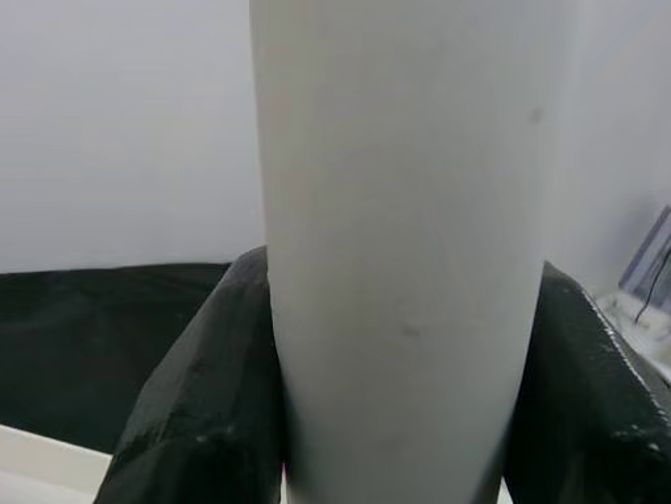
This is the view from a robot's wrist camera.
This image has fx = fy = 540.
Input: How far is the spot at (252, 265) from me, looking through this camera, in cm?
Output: 7.9
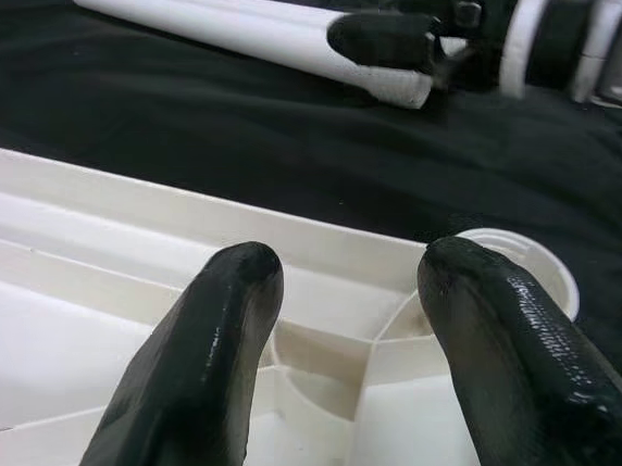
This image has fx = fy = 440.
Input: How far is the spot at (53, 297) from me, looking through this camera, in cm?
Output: 22.5
